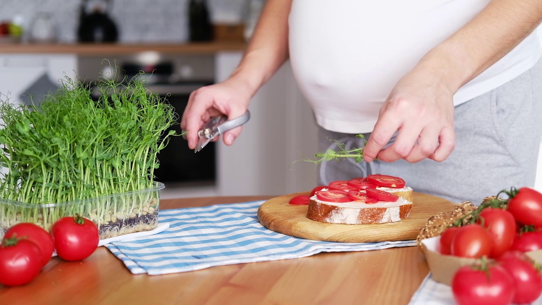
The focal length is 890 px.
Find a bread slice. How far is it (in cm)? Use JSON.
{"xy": [359, 211], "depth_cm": 120.9}
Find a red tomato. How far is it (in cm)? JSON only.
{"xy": [482, 286], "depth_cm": 90.0}
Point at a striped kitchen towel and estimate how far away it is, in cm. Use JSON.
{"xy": [220, 240], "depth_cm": 116.5}
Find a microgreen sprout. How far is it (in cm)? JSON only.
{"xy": [341, 152], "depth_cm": 136.4}
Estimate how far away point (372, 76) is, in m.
1.354
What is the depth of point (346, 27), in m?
1.359
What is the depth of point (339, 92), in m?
1.387
